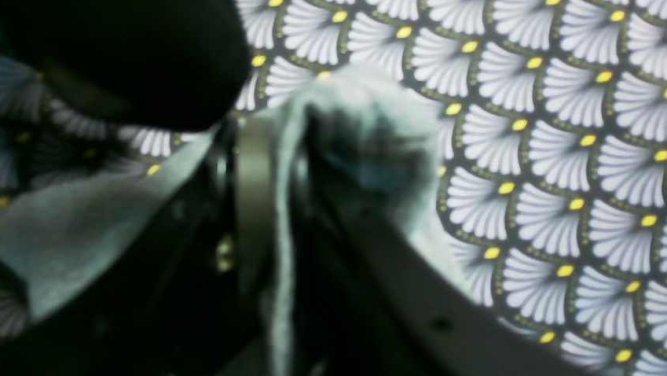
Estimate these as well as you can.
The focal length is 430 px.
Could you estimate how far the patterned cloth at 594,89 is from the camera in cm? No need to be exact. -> 19 cm
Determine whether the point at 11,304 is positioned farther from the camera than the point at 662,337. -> no
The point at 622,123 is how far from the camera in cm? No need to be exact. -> 19 cm
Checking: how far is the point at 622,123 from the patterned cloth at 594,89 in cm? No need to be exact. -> 2 cm
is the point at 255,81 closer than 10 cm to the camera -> no
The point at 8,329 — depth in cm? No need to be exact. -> 16 cm
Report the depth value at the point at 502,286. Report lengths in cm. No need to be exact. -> 18 cm
